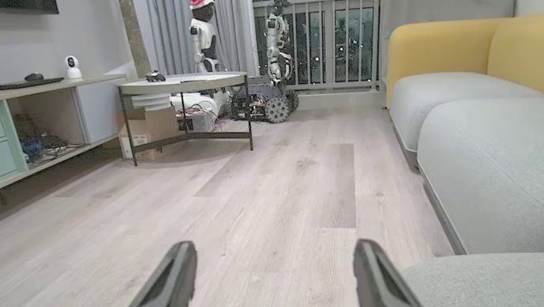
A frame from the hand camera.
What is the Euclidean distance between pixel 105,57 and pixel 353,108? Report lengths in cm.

It's about 211.6 centimetres.

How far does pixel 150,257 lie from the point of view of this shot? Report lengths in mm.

About 1279 millimetres.

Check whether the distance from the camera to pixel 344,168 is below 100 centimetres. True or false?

False

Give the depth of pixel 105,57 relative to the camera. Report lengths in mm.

I'd say 2949 millimetres.

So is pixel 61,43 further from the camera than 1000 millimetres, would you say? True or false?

True

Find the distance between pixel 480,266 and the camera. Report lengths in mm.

About 479 millimetres from the camera.

